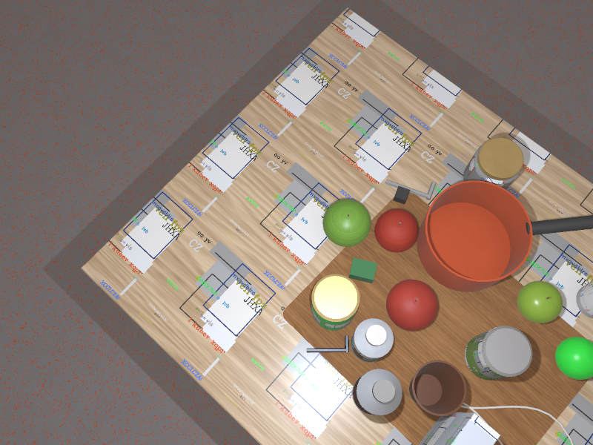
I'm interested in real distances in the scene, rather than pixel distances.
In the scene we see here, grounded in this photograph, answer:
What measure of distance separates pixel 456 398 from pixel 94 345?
1.092 m

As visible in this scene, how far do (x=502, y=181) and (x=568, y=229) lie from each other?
0.417 feet

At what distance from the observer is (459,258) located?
100.9 cm

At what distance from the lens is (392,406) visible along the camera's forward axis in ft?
2.690

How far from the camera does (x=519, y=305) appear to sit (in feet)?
3.121

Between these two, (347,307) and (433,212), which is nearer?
(347,307)

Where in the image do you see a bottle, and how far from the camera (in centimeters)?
(377,392), 78.8 centimeters

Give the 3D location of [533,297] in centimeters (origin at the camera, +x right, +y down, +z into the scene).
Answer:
(38.0, 11.9, 93.1)

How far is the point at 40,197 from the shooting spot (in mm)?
1750

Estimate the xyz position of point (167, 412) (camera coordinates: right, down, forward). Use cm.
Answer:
(-34.6, 50.8, 155.2)

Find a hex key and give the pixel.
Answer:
(413, 190)

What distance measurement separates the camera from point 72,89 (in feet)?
6.107

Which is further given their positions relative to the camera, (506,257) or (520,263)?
(506,257)

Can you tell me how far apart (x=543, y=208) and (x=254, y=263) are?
52.5cm

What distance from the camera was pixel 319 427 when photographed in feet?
3.072

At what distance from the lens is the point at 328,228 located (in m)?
0.977

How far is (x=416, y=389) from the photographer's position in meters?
0.945

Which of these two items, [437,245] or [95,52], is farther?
[95,52]

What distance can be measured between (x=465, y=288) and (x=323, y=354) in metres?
0.261
